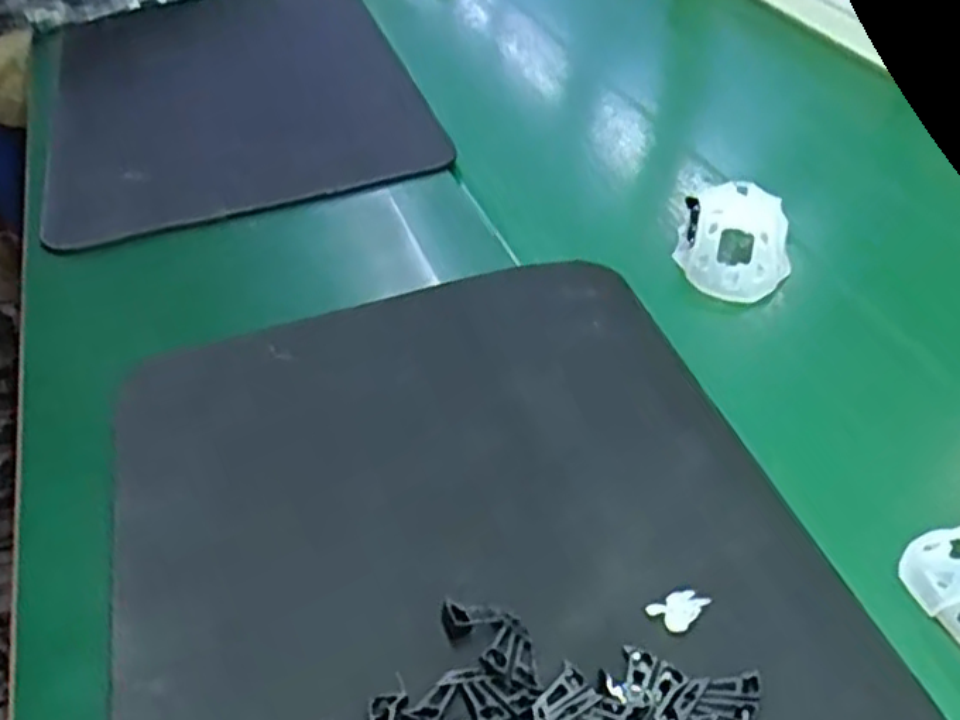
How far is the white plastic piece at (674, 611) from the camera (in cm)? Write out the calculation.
Opposite edges: (694, 590), (664, 627)
True size ≈ 2.0 cm
Apparent size = sqrt((694 - 664)^2 + (627 - 590)^2) = 48 px
Focal length ≈ 870 px
Depth = focal length * true size / apparent size = 870 * 2.0 / 48 = 36.2 cm
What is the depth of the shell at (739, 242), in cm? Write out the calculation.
Opposite edges: (731, 181), (731, 303)
True size ≈ 7.8 cm
Apparent size = 303 - 181 = 122 px
Depth = focal length * true size / apparent size = 870 * 7.8 / 122 = 55.6 cm
